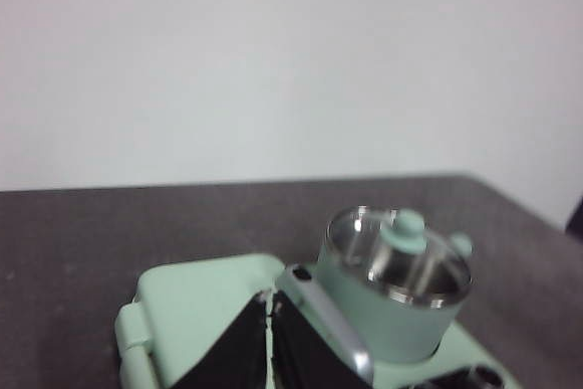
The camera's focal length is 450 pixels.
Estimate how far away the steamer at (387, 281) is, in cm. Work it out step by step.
Real size ≈ 14.5 cm
Endpoints: (321, 250), (456, 315)
Size in pixels = √((456 − 321)² + (315 − 250)²) = 150 px
Distance = focal length × real size / size in pixels = 450 × 14.5 / 150 = 43.5 cm
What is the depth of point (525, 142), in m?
1.20
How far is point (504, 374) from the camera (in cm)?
48.0
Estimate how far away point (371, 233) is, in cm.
55.2
